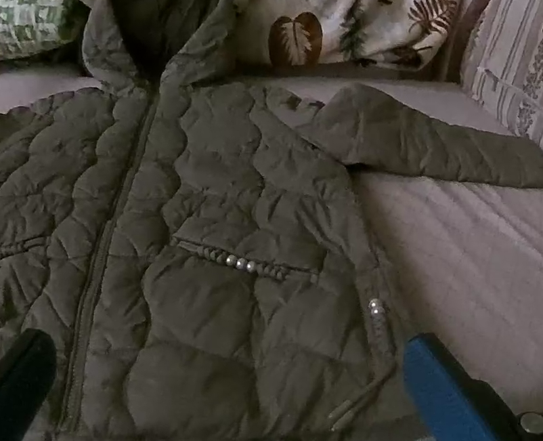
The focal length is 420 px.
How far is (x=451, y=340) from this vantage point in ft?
1.16

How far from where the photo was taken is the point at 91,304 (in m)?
0.32

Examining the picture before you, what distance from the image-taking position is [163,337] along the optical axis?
309 millimetres

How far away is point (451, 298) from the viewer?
39.3cm

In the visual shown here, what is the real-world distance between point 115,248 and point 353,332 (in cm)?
22.5

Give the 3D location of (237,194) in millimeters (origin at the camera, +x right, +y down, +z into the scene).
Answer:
(-37, -28, 455)

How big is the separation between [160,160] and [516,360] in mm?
467

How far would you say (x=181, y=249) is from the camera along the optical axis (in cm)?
38.0

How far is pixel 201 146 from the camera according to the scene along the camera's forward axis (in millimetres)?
538

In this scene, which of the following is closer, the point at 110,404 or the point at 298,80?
the point at 110,404

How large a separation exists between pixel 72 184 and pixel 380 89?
61.5cm

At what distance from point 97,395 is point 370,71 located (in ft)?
2.56

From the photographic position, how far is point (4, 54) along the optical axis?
2.238 feet

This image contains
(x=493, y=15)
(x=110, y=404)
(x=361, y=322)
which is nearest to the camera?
(x=110, y=404)

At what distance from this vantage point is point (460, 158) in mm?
574

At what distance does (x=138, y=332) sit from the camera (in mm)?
310

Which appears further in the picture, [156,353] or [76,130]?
[76,130]

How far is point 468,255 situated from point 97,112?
0.55m

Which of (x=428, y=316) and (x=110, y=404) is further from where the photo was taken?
(x=428, y=316)

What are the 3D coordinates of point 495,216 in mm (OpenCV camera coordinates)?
(302, -3, 502)

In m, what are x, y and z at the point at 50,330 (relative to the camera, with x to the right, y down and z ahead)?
(-0.179, 0.092, 0.299)

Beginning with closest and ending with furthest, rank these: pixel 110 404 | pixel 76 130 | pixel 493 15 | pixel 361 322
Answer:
pixel 110 404
pixel 361 322
pixel 76 130
pixel 493 15

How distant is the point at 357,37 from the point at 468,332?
619 millimetres
